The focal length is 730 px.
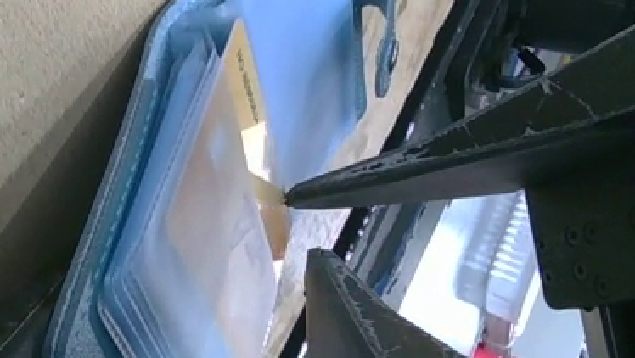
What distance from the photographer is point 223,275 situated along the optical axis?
164 mm

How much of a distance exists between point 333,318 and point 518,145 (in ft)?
0.31

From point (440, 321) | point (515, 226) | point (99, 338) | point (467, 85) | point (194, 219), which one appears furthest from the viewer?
point (515, 226)

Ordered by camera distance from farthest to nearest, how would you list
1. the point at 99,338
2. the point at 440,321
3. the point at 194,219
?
the point at 440,321, the point at 194,219, the point at 99,338

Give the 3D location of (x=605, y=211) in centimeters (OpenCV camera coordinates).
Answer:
(7.6, 0.8, 20.4)

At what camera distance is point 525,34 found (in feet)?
1.41

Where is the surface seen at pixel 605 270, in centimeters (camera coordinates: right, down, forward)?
(7.6, 2.4, 20.5)

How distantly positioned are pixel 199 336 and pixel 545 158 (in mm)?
99

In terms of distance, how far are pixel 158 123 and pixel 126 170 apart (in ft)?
0.04

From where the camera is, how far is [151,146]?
0.13 m

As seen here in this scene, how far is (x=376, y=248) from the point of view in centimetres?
34.1

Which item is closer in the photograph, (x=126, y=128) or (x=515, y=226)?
(x=126, y=128)

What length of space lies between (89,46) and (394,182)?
0.303 feet

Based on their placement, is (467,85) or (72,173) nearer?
(72,173)

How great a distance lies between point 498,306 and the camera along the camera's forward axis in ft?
2.53

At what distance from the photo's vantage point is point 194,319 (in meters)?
0.15

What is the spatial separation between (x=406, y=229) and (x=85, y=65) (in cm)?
26.4

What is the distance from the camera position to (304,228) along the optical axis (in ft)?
0.87

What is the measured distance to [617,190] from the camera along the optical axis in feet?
0.66

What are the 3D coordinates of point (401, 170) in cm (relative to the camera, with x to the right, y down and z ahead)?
(2.1, -0.2, 19.3)

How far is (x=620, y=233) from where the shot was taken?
0.20 meters

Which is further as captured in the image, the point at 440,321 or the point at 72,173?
the point at 440,321

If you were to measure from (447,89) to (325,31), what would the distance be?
187 mm
